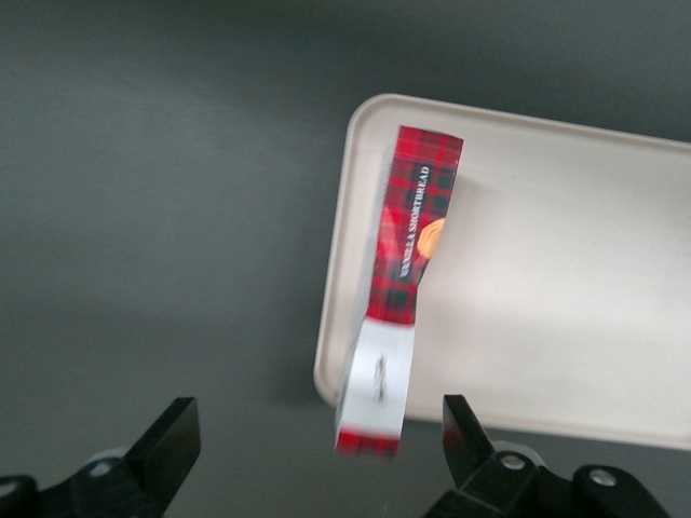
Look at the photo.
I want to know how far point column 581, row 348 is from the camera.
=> ~38.4 centimetres
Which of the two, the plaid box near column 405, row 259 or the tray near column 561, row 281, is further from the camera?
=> The tray
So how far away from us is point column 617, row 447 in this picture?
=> ~39.4 centimetres
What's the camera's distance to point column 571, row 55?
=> ~35.7 centimetres
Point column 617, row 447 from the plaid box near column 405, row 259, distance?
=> ~31.3 centimetres
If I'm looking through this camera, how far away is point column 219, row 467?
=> ~37.7 centimetres
